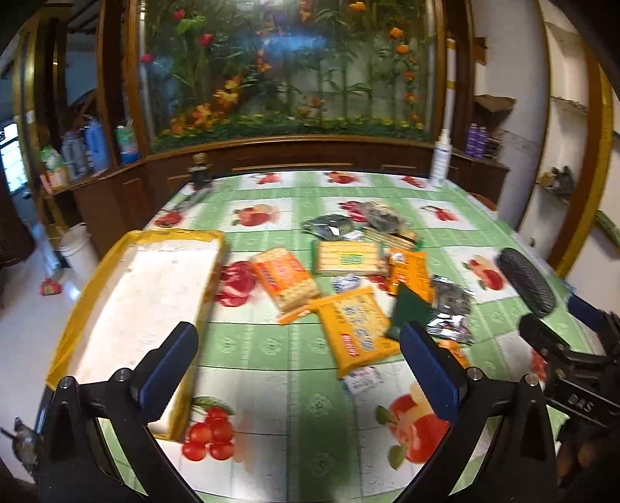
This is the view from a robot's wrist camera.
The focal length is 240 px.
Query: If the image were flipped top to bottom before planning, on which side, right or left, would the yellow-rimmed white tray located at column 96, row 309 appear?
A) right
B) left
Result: B) left
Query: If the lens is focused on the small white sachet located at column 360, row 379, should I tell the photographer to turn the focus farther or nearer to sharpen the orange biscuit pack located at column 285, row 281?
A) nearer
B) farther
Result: B) farther
